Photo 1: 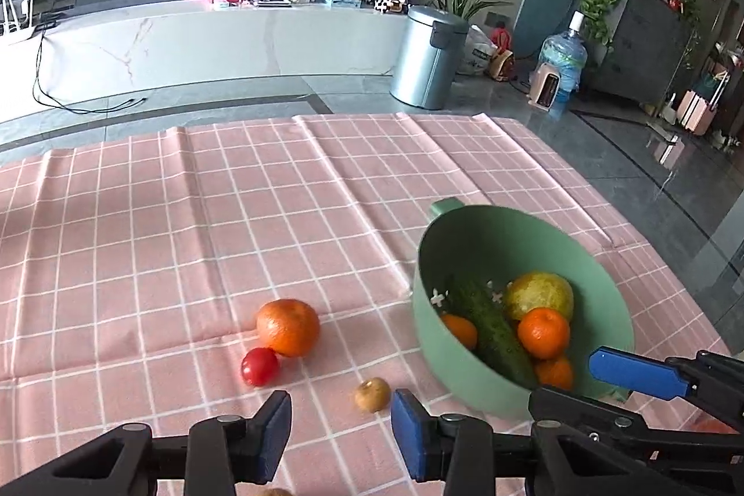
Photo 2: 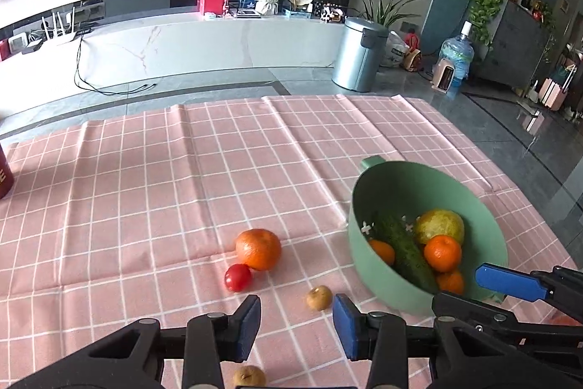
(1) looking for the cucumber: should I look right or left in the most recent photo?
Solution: right
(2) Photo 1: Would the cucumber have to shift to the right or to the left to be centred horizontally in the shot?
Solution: left
